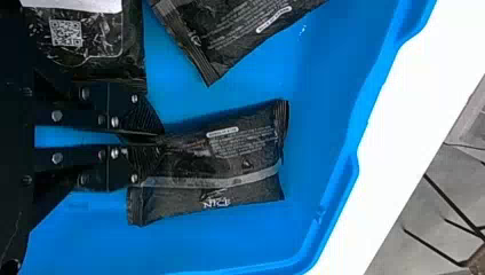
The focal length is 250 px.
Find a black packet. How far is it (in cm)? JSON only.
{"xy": [209, 170], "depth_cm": 19.9}
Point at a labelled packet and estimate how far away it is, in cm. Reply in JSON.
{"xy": [85, 31], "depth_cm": 13.1}
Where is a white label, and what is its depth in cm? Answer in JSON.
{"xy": [263, 25], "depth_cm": 14.6}
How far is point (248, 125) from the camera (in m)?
0.20
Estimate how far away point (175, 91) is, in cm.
18.5
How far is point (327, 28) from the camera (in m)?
0.17
